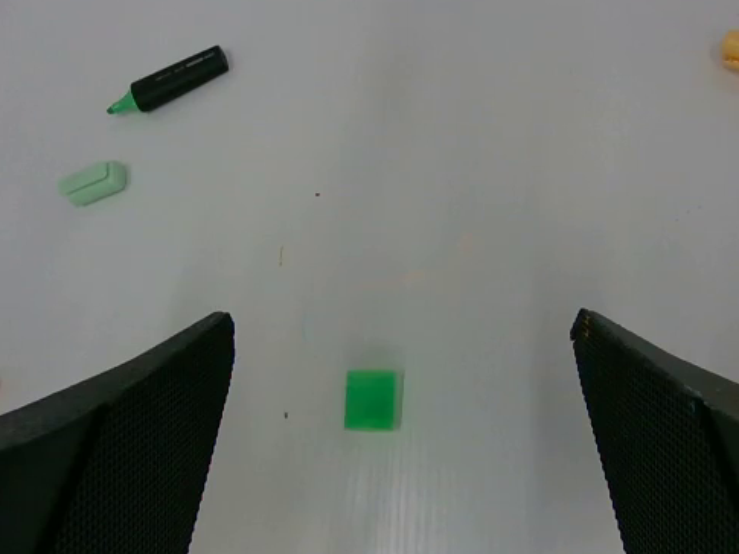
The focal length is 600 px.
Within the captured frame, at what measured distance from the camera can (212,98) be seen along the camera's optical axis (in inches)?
17.49

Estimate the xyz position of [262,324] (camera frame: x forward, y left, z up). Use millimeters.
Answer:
(363, 63, -28)

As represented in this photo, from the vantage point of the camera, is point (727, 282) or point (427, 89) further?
point (427, 89)

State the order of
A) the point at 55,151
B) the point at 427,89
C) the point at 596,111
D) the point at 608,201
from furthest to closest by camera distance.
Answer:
the point at 55,151
the point at 427,89
the point at 596,111
the point at 608,201

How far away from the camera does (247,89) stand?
43.6 cm

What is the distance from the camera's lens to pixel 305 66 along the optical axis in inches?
16.78

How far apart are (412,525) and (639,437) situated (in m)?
0.21

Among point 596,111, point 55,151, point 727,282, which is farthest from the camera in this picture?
point 55,151

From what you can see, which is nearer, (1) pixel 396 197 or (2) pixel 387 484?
(2) pixel 387 484

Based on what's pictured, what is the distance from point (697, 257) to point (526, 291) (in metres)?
0.09

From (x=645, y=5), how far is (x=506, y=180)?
14.8 centimetres

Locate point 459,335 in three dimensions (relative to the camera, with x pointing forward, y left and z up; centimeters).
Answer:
(32.1, -4.9, -3.1)

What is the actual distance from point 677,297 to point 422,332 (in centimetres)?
13.3

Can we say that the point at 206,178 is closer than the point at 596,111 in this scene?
No

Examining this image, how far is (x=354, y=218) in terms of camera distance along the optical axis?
1.206ft

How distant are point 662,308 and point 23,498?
0.29 metres

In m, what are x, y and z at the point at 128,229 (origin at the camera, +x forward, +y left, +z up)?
(0.424, 0.167, 0.034)

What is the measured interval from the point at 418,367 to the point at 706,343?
0.14 meters

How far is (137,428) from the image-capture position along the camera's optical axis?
0.335ft

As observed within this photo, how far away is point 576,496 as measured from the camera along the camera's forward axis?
27.7cm

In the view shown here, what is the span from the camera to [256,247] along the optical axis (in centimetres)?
38.4

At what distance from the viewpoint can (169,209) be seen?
0.42m

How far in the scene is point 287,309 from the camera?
1.185 ft
